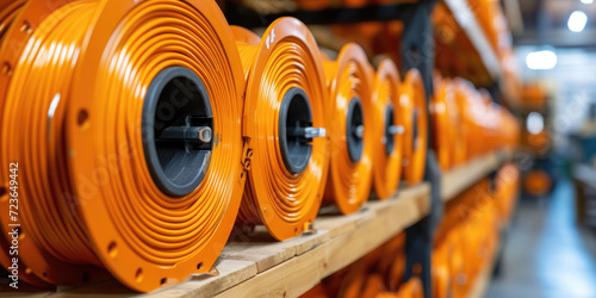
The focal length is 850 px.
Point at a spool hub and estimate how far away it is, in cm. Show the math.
Pixel: (178, 131)
Edges: (177, 67), (178, 196)
Apparent span = √((178 − 177)² + (196 − 67)²) = 129 px
Actual span ≈ 18.3 cm
Depth = focal length × actual span ÷ apparent span = 850 × 18.3 ÷ 129 = 120.6 cm
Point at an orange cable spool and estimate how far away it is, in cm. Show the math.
Pixel: (283, 130)
Edges: (280, 18), (285, 237)
Apparent span = √((285 − 280)² + (237 − 18)²) = 219 px
Actual span ≈ 37.2 cm
Depth = focal length × actual span ÷ apparent span = 850 × 37.2 ÷ 219 = 144.4 cm
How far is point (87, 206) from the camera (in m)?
1.014
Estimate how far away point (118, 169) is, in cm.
106.4
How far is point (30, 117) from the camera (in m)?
1.047
